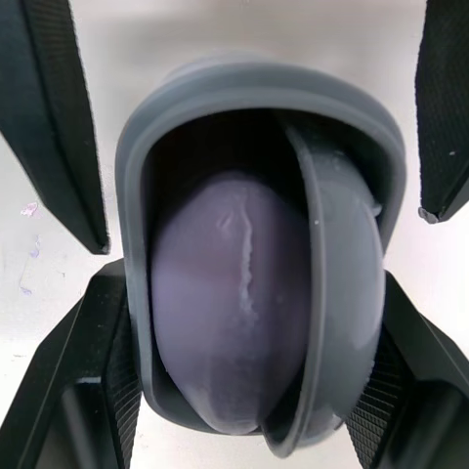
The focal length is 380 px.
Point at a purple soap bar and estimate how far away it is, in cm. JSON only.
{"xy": [232, 273], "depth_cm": 5.4}
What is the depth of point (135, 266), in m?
0.06
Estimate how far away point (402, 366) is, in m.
0.06
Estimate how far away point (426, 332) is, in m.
0.07
